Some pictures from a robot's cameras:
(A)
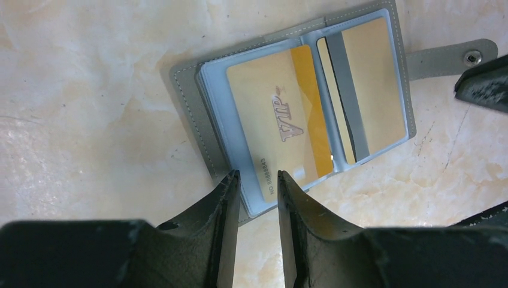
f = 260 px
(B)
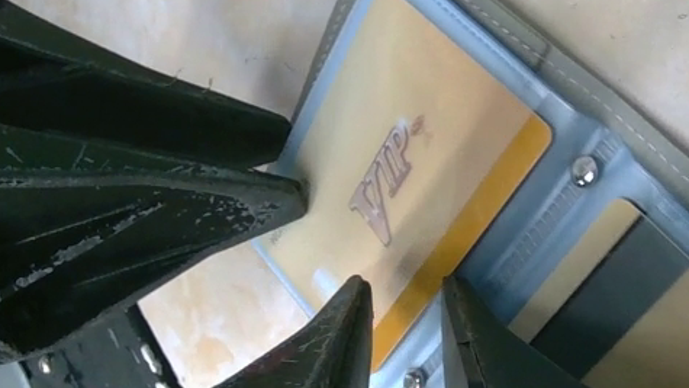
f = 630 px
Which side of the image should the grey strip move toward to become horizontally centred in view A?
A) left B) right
A)
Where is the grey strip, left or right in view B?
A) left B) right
B)
